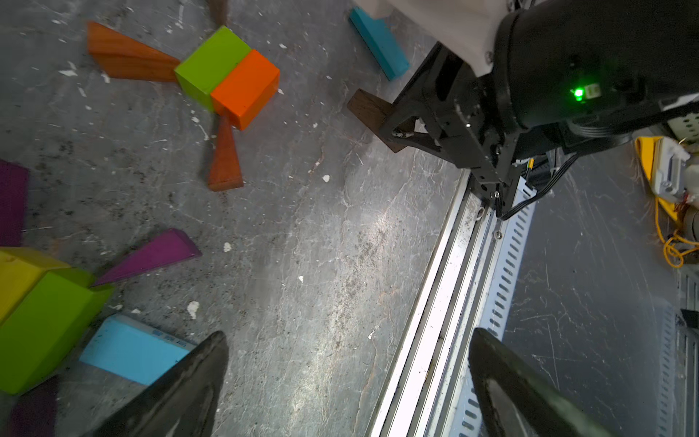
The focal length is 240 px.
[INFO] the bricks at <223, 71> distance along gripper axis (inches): 6.8
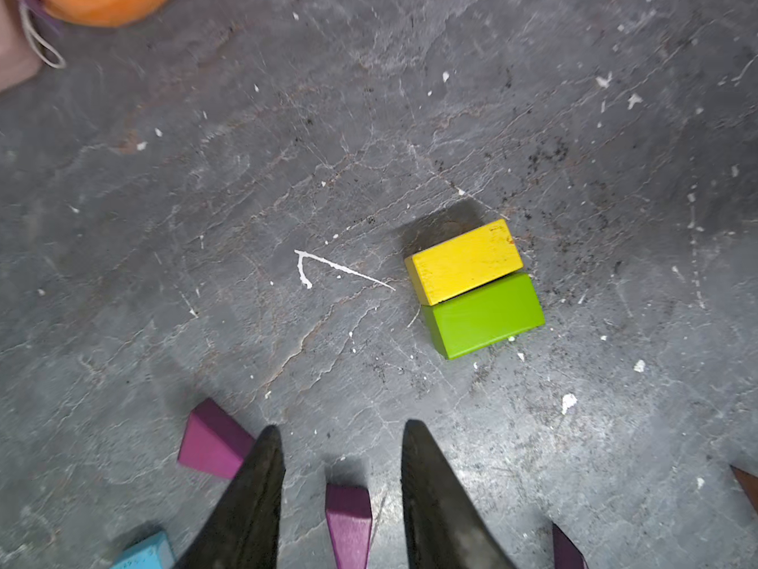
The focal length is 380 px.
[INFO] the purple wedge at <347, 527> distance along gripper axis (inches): 2.0
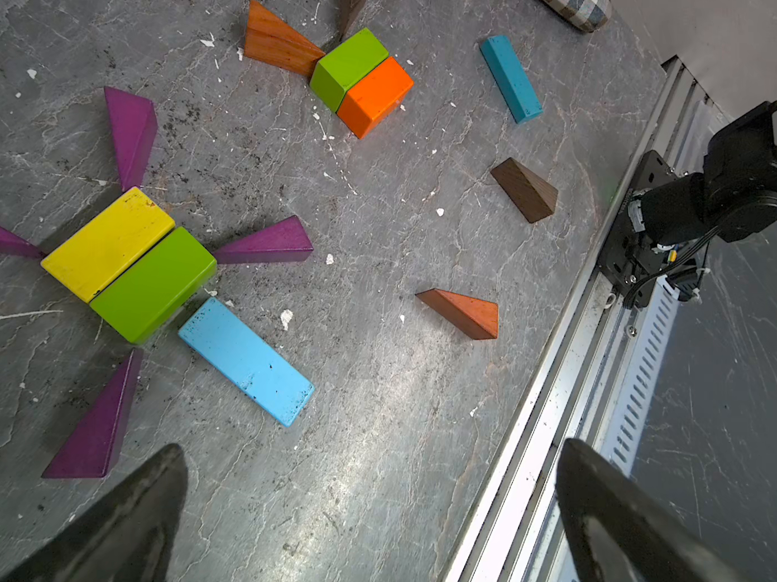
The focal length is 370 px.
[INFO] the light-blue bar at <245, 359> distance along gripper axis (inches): 4.6
